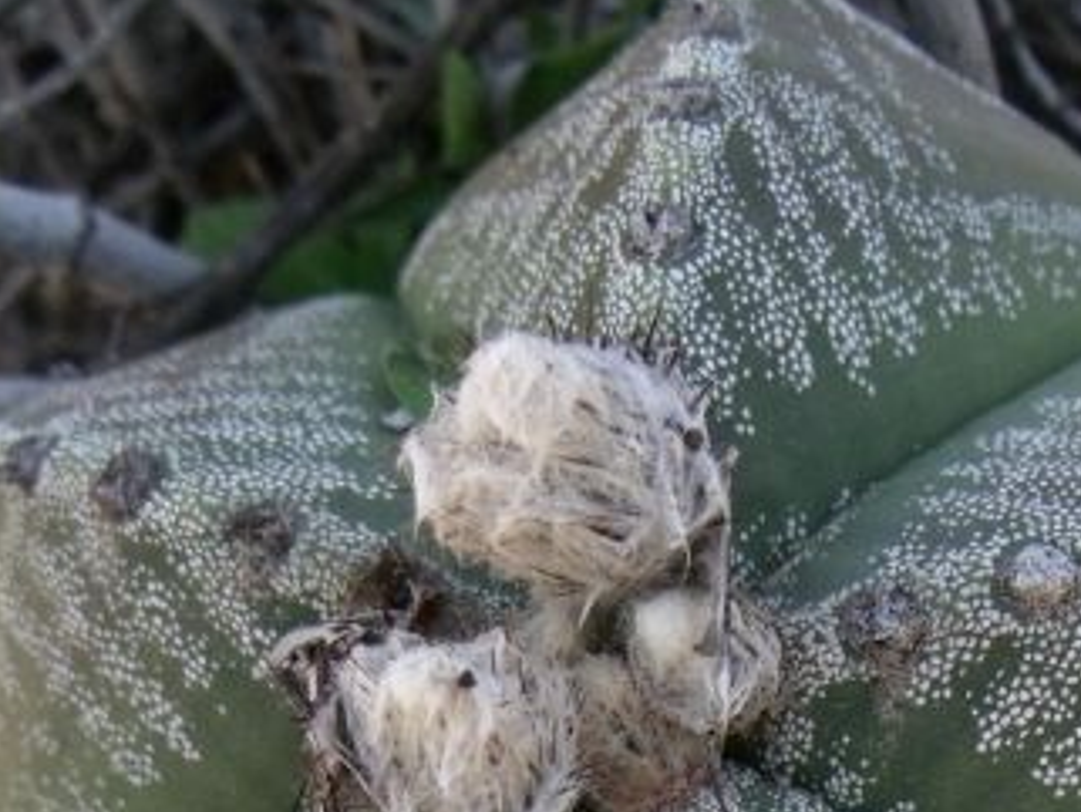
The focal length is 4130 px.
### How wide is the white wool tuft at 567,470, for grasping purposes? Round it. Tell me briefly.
Looks like 2 centimetres.

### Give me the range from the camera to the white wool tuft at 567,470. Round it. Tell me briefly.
25 centimetres from the camera.

